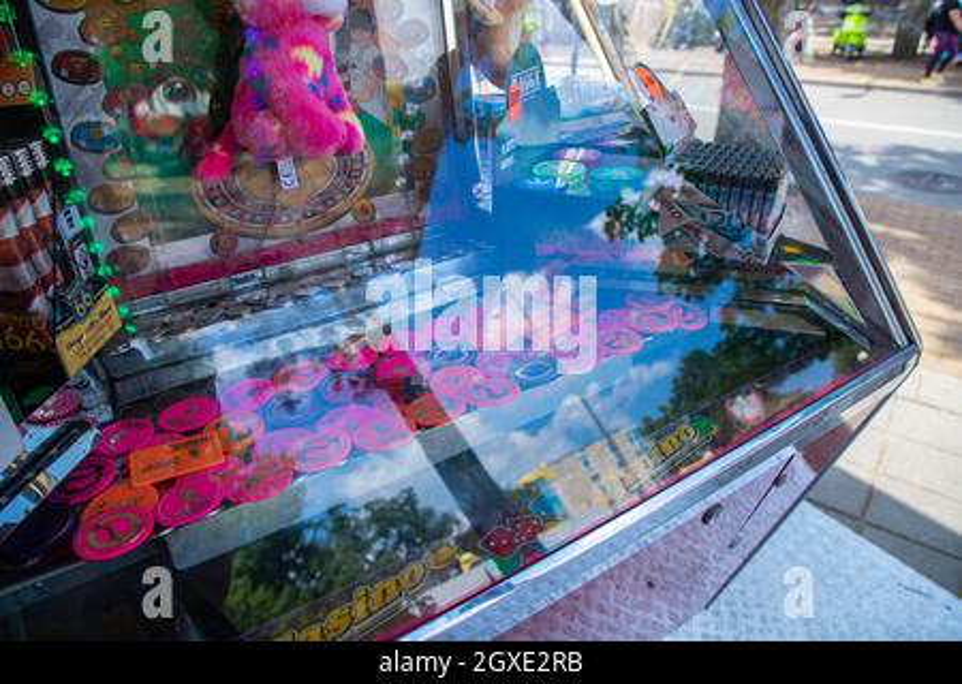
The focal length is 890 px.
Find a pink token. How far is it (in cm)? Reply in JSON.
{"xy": [112, 533], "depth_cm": 46.5}
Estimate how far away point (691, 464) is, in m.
0.531
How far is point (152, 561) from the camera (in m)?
0.457
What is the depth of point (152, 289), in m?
0.599
